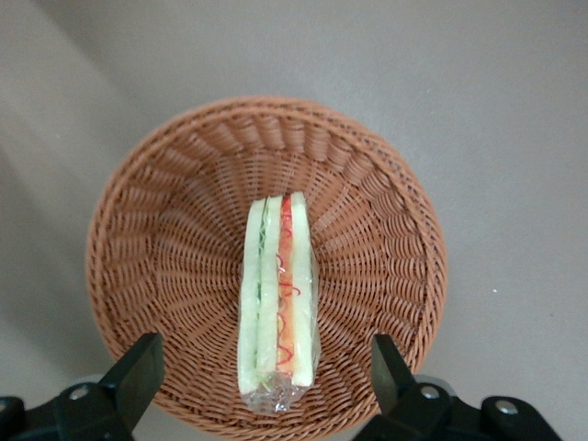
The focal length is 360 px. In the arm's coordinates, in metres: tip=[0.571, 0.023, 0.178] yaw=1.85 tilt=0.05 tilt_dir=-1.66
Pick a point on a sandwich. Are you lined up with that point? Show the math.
Sandwich: at (277, 302)
Going straight down, the gripper lands at: (284, 282)
Error right in the image: about -0.004 m
Error up in the image: about -0.011 m
Image right, in the arm's axes = (cos(yaw), sin(yaw)) = (cos(1.85), sin(1.85)) = (-0.276, 0.961)
Image up, in the arm's axes = (-sin(yaw), cos(yaw)) = (-0.961, -0.276)
Move = error right * image right + error up * image up = -0.004 * (-0.276, 0.961) + (-0.011) * (-0.961, -0.276) = (0.012, -0.001) m
Goal = tip + move = (0.571, 0.023) + (0.012, -0.001) = (0.583, 0.022) m
Distance to move = sqrt(0.012^2 + (-0.001)^2) = 0.012 m
Lined up (within 0.02 m)? 0.012 < 0.02, so yes
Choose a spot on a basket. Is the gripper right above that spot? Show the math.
Basket: at (165, 275)
Going straight down, the gripper lands at: (284, 282)
Error right in the image: about -0.116 m
Error up in the image: about -0.018 m
Image right, in the arm's axes = (cos(yaw), sin(yaw)) = (cos(1.85), sin(1.85)) = (-0.276, 0.961)
Image up, in the arm's axes = (-sin(yaw), cos(yaw)) = (-0.961, -0.276)
Move = error right * image right + error up * image up = -0.116 * (-0.276, 0.961) + (-0.018) * (-0.961, -0.276) = (0.049, -0.107) m
Goal = tip + move = (0.571, 0.023) + (0.049, -0.107) = (0.620, -0.084) m
Distance to move = sqrt(0.049^2 + (-0.107)^2) = 0.118 m
Lined up (within 0.02 m)? 0.118 >= 0.02, so no
